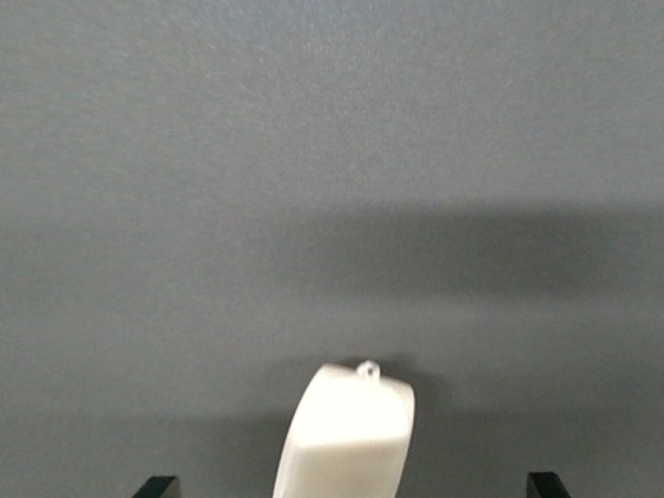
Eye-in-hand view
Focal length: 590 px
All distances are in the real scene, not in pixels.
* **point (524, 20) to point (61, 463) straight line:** 227mm.
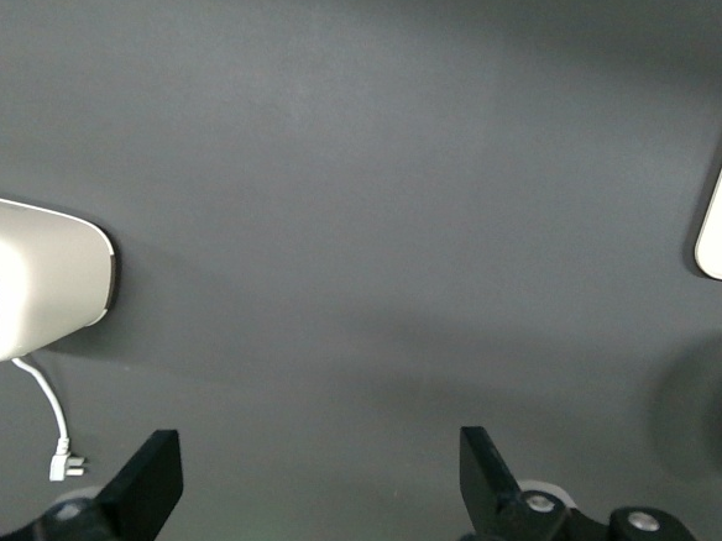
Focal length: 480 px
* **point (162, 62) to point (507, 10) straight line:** 387mm.
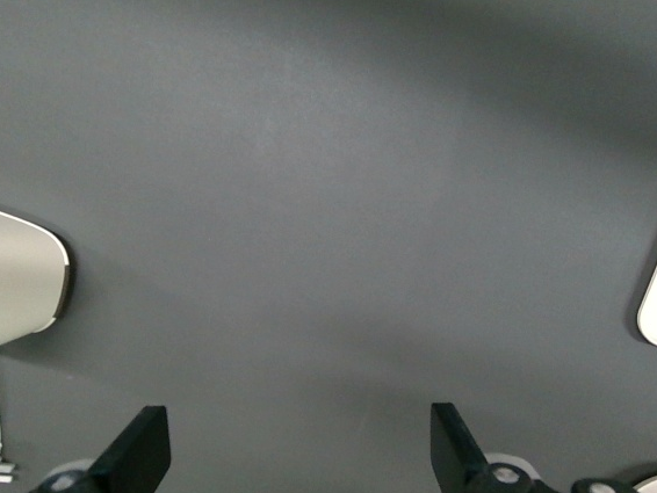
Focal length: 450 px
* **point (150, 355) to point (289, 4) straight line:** 455mm.
